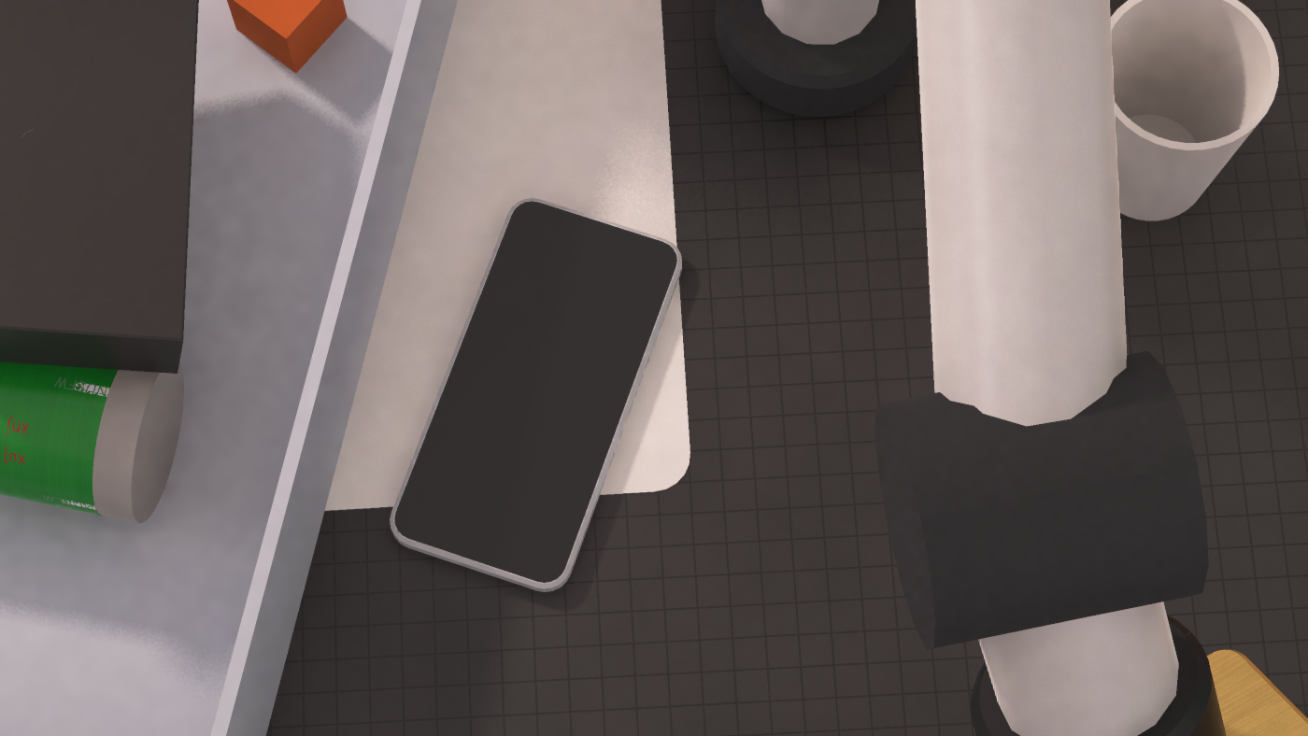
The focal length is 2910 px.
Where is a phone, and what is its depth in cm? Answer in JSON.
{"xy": [536, 395], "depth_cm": 114.6}
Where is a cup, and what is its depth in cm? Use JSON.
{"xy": [1185, 96], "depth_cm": 117.0}
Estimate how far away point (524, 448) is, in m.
1.139
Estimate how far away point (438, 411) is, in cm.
114.5
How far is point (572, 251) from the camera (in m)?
1.166
